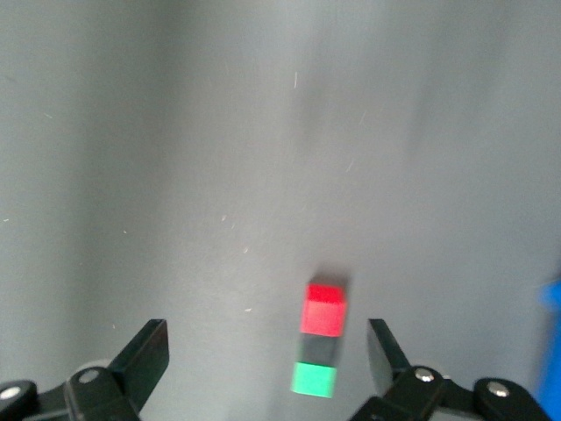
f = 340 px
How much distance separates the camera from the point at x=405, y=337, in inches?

It's 14.0 in away.

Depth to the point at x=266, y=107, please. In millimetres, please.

318 mm or so.

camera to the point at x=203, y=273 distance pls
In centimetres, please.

I'd estimate 35.6 cm.

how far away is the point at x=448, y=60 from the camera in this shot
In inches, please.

Somewhere near 11.8 in.

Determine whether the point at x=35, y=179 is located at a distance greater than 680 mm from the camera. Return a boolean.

false

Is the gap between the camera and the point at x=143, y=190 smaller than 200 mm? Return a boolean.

false

